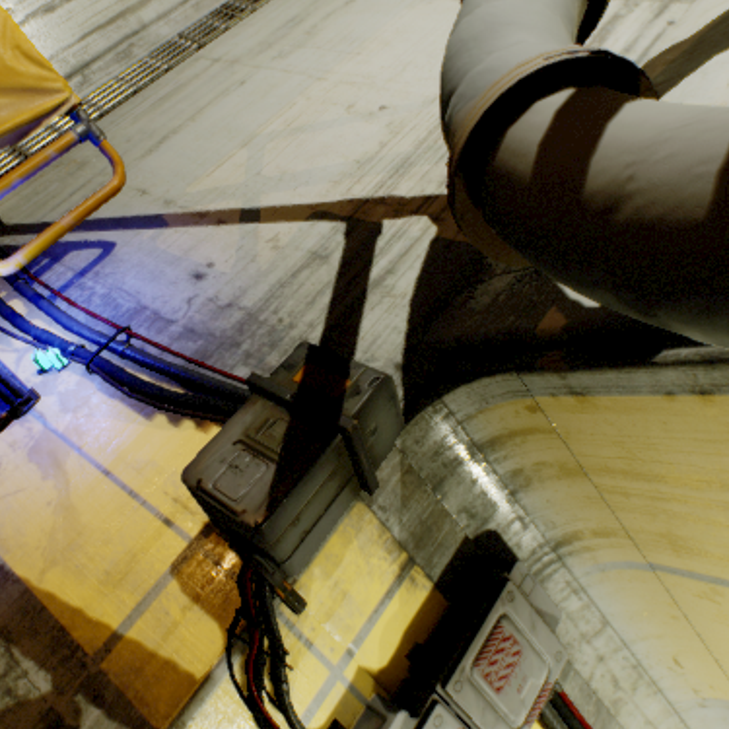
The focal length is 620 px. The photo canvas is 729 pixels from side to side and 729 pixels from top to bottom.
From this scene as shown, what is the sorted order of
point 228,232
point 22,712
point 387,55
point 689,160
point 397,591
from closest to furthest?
1. point 689,160
2. point 22,712
3. point 397,591
4. point 228,232
5. point 387,55

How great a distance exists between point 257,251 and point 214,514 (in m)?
1.81

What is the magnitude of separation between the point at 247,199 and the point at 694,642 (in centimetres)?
341

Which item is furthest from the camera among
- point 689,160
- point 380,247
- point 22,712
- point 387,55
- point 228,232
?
point 387,55

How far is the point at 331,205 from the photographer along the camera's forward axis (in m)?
3.80

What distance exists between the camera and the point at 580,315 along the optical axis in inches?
93.5

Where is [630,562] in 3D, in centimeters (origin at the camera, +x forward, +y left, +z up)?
(305, -117, -89)

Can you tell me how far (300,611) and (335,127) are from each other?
10.9ft

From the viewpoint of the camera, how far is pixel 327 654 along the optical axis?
244cm

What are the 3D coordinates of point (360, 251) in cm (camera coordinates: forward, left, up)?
(349, 5, 63)

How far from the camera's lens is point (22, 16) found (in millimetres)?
4934

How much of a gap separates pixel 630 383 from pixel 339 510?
1.14 metres

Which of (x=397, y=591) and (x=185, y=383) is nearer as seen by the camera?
(x=397, y=591)

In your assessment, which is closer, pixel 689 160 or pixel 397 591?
pixel 689 160

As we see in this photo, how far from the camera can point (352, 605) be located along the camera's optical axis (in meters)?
2.53

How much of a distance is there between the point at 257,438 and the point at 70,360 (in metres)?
1.53

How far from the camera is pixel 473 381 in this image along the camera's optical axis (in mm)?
2671

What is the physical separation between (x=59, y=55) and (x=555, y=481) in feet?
17.3

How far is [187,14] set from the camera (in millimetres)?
5863

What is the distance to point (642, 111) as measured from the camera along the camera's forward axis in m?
1.54

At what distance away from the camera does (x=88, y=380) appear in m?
3.12

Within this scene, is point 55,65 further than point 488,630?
Yes

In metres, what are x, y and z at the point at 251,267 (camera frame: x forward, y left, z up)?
(3.53, 0.67, 0.57)
